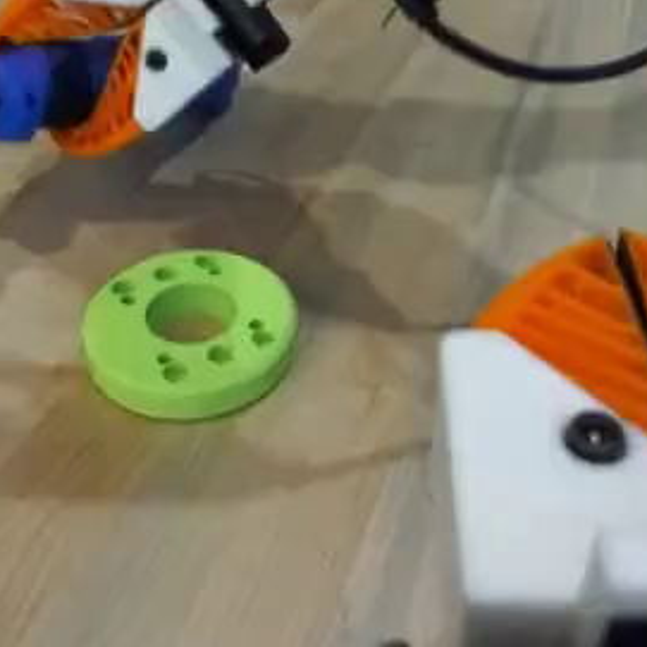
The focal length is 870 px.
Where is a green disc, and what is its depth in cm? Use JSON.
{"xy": [192, 313], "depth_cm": 38.8}
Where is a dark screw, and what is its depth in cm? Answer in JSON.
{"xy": [595, 433], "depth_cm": 11.7}
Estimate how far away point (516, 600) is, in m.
0.10
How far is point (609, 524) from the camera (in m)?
0.10
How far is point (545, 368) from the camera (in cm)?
12.9
